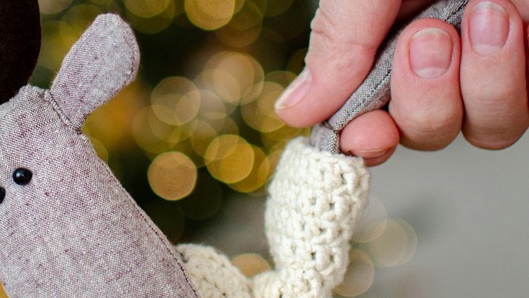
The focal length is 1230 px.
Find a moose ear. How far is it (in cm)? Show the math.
Pixel: (96, 68)
Edges: (64, 115), (125, 21)
Apparent span = √((125 − 64)² + (115 − 21)²) = 112 px
True span ≈ 3.3 cm
Depth = focal length × true span / apparent span = 1230 × 3.3 / 112 = 36.2 cm
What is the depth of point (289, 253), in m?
0.393
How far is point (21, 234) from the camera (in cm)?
35.8
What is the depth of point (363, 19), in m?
0.434
